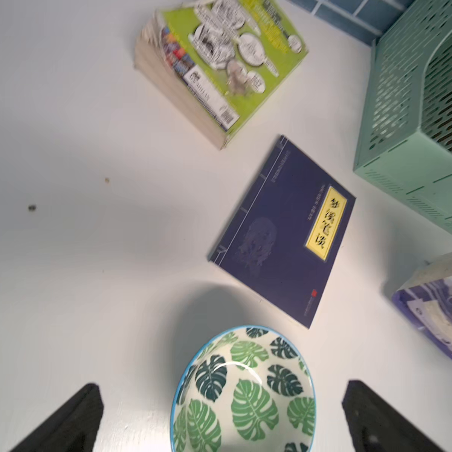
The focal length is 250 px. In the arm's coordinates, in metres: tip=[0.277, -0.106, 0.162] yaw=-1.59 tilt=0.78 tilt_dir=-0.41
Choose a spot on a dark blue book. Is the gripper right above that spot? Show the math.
Dark blue book: at (277, 247)
Spot straight below the gripper: (164, 340)
Offset right in the picture ≈ 0.121 m
Offset up in the picture ≈ 0.090 m
Picture right, in the arm's axes = (cos(yaw), sin(yaw)) = (cos(-1.59), sin(-1.59)) = (-0.019, -1.000)
Picture up, in the arm's axes = (-sin(yaw), cos(yaw)) = (1.000, -0.019)
Move = offset right × picture right + offset up × picture up = 0.121 × (-0.019, -1.000) + 0.090 × (1.000, -0.019) = (0.088, -0.123) m
Target = tip + move = (0.277, -0.106) + (0.088, -0.123) = (0.365, -0.229) m
Distance to move = √(0.088² + (-0.123)²) = 0.151 m
Lined up (within 0.02 m)? 0.151 ≥ 0.02, so no
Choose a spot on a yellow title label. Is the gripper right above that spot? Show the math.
Yellow title label: at (322, 232)
Spot straight below the gripper: (164, 340)
Offset right in the picture ≈ 0.185 m
Offset up in the picture ≈ 0.112 m
Picture right, in the arm's axes = (cos(yaw), sin(yaw)) = (cos(-1.59), sin(-1.59)) = (-0.019, -1.000)
Picture up, in the arm's axes = (-sin(yaw), cos(yaw)) = (1.000, -0.019)
Move = offset right × picture right + offset up × picture up = 0.185 × (-0.019, -1.000) + 0.112 × (1.000, -0.019) = (0.108, -0.187) m
Target = tip + move = (0.277, -0.106) + (0.108, -0.187) = (0.385, -0.293) m
Distance to move = √(0.108² + (-0.187)²) = 0.216 m
Lined up (within 0.02 m)? 0.216 ≥ 0.02, so no
